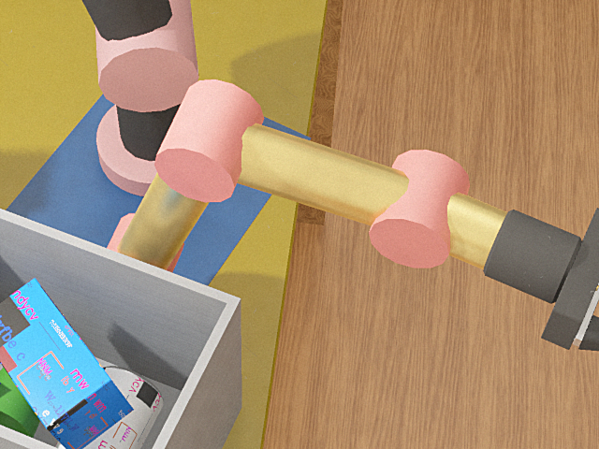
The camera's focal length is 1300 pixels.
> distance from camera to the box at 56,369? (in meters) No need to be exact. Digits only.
1.1
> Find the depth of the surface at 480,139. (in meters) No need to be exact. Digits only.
2.7
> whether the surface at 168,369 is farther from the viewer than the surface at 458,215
yes
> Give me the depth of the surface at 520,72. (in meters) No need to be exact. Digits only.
2.8
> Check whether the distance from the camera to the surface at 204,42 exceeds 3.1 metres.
no
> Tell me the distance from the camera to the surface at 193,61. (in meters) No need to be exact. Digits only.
1.3
